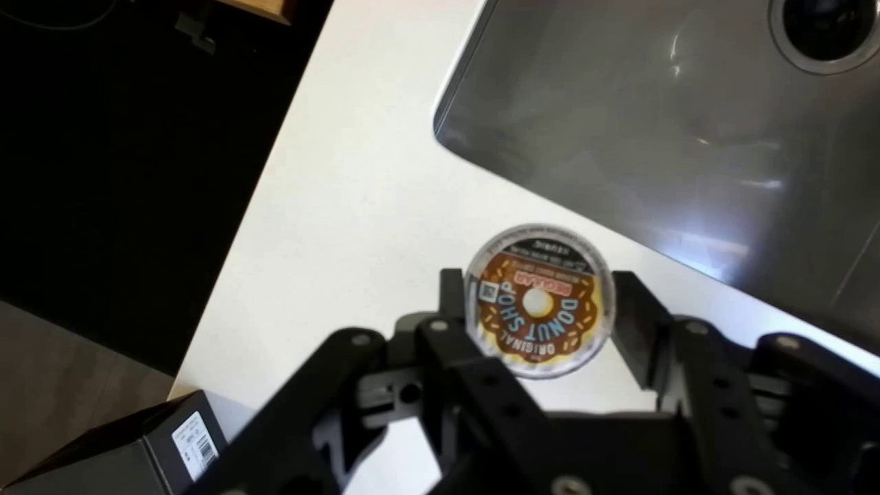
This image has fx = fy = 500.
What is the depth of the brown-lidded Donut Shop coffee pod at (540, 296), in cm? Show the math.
Actual span ≈ 4.9 cm
Endpoints: (540, 224), (540, 378)
Span in pixels = 378 - 224 = 154 px
Depth = focal length * actual span / span in pixels = 500 * 4.9 / 154 = 15.9 cm
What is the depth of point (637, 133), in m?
0.478
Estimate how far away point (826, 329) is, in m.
0.493
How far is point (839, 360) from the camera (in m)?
0.113
